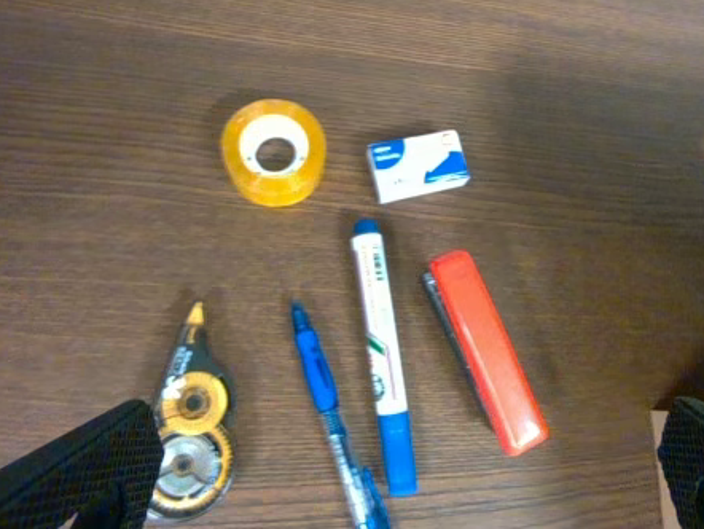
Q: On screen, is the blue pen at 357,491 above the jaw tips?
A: No.
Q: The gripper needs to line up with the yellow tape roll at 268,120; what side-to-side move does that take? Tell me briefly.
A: From here, 3 inches left.
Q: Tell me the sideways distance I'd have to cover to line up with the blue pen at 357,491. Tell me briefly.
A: It's 1 inch left.
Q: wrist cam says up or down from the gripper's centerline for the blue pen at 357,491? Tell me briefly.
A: Needs to go down.
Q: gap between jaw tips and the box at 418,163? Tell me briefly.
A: Estimated at 8 inches.
